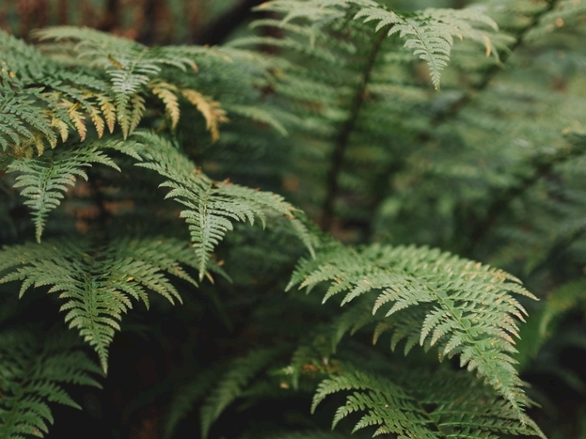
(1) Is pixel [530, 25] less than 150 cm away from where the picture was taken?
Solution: Yes.
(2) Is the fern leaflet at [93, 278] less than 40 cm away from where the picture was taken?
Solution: No.
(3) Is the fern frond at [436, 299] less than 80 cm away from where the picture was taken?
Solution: Yes.
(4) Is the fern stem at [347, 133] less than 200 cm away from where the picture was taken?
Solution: Yes.
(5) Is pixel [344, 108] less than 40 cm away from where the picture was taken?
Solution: No.
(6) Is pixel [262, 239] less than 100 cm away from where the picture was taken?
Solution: Yes.
